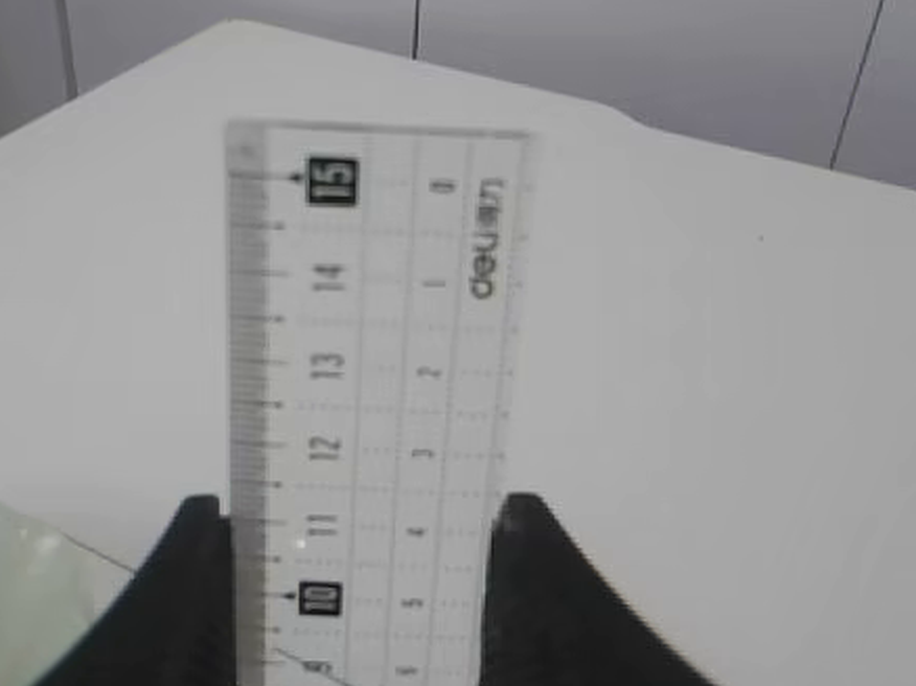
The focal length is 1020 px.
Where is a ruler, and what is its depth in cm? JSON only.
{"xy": [327, 613], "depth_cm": 12.1}
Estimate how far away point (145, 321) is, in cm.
63.2
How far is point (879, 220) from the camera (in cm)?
74.0
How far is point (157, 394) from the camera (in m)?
0.57
